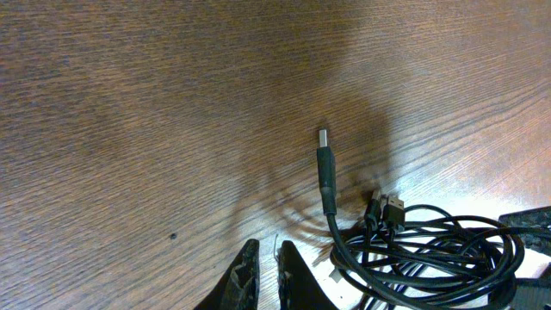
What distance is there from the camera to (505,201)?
1.094ft

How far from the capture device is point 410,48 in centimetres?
19.8

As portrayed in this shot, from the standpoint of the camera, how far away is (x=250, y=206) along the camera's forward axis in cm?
15.3

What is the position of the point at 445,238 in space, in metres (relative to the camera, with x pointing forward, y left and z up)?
(0.184, -0.112, -0.055)

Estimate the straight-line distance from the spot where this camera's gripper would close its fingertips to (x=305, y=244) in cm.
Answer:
9.0

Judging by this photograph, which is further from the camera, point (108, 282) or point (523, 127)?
point (523, 127)

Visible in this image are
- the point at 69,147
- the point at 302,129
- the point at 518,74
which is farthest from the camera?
the point at 518,74

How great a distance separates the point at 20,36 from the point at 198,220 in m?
0.099

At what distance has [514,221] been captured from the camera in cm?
19.1

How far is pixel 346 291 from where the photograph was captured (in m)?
0.209

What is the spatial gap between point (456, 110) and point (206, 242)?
0.768 ft

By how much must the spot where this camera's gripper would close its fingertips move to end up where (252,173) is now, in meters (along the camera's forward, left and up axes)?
(0.056, 0.012, 0.024)

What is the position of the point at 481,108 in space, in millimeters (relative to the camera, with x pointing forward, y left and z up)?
(265, -197, 45)

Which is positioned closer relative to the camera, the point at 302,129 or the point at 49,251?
the point at 49,251

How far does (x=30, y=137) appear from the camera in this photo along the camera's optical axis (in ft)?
0.332

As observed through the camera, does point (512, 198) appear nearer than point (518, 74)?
No

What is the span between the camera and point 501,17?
0.835ft

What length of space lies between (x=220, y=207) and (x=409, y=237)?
5.31 inches

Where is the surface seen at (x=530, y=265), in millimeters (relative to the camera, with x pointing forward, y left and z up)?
(425, -391, -169)

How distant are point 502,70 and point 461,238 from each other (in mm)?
199

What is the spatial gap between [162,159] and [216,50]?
5.6 centimetres

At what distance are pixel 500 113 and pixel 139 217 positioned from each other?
0.343m

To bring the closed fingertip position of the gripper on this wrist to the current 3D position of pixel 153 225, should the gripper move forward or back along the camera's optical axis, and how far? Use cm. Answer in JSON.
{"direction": "forward", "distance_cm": 3.4}

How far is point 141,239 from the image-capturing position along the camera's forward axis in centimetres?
12.7

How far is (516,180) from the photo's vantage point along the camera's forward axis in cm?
34.1

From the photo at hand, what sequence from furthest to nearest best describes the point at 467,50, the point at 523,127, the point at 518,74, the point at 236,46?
the point at 523,127, the point at 518,74, the point at 467,50, the point at 236,46

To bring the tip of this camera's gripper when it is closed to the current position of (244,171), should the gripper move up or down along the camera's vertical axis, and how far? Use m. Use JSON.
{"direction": "up", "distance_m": 0.025}
